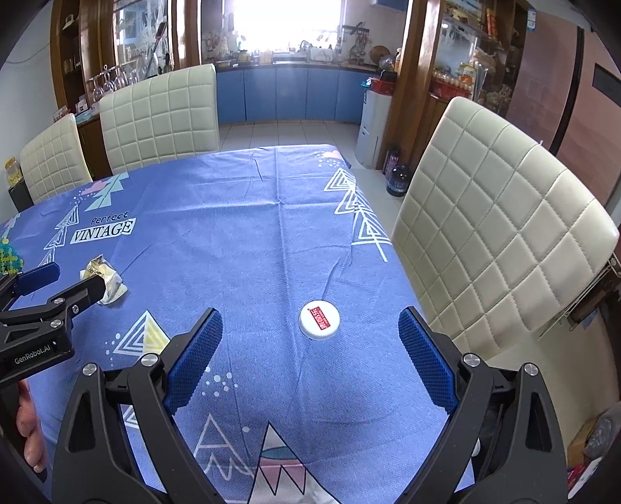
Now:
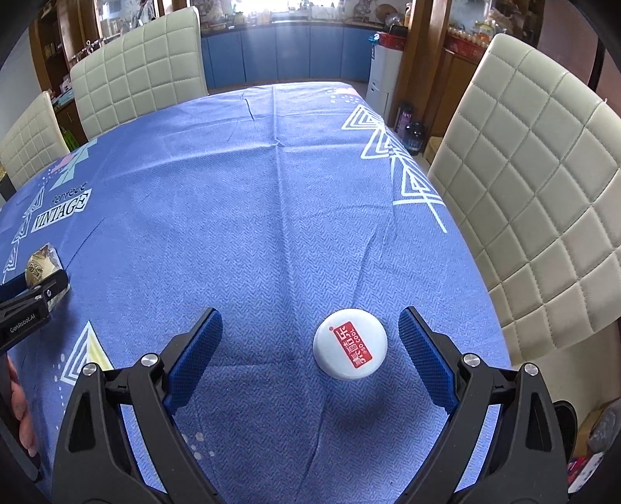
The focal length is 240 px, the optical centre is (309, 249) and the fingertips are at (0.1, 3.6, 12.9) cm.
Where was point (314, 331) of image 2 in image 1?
[299, 312]
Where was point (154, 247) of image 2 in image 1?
[201, 265]
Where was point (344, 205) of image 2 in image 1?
[320, 245]
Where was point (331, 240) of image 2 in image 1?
[311, 266]
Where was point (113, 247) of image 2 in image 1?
[166, 263]
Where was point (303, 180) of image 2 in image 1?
[296, 228]
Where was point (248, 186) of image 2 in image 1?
[261, 231]
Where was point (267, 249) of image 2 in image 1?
[273, 270]
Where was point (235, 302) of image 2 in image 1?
[254, 297]
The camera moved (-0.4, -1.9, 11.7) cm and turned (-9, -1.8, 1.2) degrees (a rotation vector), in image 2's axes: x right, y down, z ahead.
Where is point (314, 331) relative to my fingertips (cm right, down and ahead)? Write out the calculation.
Match in image 1: (299, 312)
Lens distortion: small
Without the rotation = (299, 312) rotated by (9, 1.8, -1.2) degrees = (308, 273)
Disparity in y = 273 - 331 = -58 px
Pixels from centre = 273 - 249 = 24 px
Depth = (focal length × move down - pixels from centre × move ahead) / disparity = (240 × (-1.9) - 24 × 11.7) / (-58) = (-456 - 280.8) / (-58) = -736.8 / (-58) = 12.7 cm
Right of the camera ≈ 0.3 cm
Down from the camera ≈ 4.5 cm
Offset = (right, down, depth) - fingertips = (0.3, 4.5, 12.7) - (0.1, 3.6, 12.9) = (0.2, 0.9, -0.2) cm
If I closed now, would that point be between the fingertips? yes
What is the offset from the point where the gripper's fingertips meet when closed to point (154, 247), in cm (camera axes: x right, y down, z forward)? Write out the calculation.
Match in image 1: (201, 265)
Lens distortion: too large to triangulate
Depth ≈ 15.9 cm
Right of the camera ≈ -12.1 cm
Down from the camera ≈ -0.1 cm
Offset = (right, down, depth) - fingertips = (-12.1, -0.1, 15.9) - (0.1, 3.6, 12.9) = (-12.2, -3.7, 3.0) cm
If I closed now, would that point be between the fingertips? no
